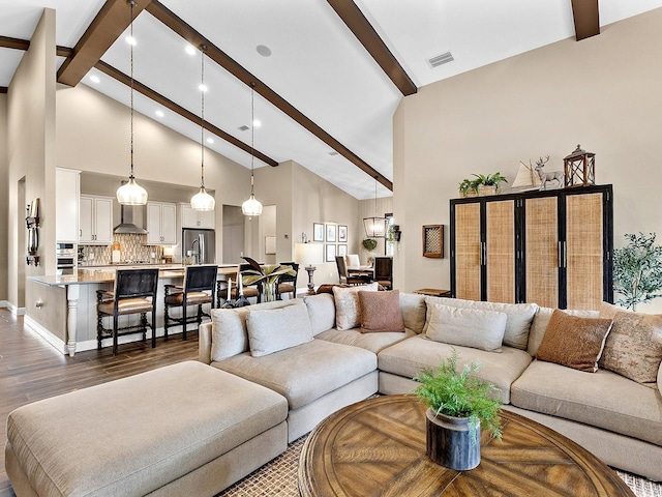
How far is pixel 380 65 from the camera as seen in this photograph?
505 centimetres

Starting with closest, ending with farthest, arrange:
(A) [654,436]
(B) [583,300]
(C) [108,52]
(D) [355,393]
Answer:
1. (A) [654,436]
2. (D) [355,393]
3. (B) [583,300]
4. (C) [108,52]

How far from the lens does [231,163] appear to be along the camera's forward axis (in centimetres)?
966

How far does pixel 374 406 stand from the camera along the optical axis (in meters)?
1.82

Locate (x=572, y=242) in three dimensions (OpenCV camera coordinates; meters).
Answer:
(2.67, -0.06, 3.89)

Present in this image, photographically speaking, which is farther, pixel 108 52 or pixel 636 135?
pixel 108 52

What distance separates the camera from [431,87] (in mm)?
5602

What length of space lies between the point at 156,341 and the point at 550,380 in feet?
15.3

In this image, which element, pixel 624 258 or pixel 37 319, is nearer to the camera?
pixel 624 258

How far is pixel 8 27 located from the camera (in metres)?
5.46

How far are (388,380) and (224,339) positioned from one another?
1.35 m

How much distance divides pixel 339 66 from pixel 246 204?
273 cm

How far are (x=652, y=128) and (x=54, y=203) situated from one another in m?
7.87

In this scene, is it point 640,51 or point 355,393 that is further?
point 640,51

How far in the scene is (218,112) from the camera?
7.51m

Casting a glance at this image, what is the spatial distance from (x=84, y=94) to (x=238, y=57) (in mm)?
3725

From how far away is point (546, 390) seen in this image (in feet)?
7.20

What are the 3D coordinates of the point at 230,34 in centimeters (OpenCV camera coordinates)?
(-150, -317, 523)

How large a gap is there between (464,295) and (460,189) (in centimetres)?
149

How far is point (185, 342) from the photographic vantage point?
190 inches

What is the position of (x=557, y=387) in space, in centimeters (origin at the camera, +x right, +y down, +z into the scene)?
(140, 86, 218)

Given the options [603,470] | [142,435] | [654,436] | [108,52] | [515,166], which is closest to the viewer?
[603,470]

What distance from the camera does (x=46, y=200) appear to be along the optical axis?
5.18 meters
